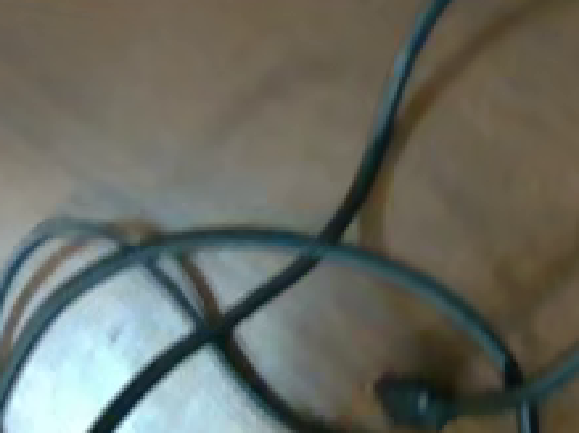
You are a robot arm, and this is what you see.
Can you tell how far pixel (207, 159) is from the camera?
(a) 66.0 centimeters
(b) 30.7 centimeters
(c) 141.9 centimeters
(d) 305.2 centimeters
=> (b) 30.7 centimeters
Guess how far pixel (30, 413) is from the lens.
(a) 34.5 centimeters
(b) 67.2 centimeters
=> (a) 34.5 centimeters
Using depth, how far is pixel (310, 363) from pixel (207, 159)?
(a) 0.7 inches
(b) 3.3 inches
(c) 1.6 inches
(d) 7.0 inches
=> (b) 3.3 inches
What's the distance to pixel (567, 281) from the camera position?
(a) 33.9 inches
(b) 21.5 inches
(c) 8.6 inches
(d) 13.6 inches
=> (c) 8.6 inches
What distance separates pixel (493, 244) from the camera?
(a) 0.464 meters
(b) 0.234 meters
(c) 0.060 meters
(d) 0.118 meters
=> (b) 0.234 meters
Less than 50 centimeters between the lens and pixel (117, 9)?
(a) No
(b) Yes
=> (b) Yes
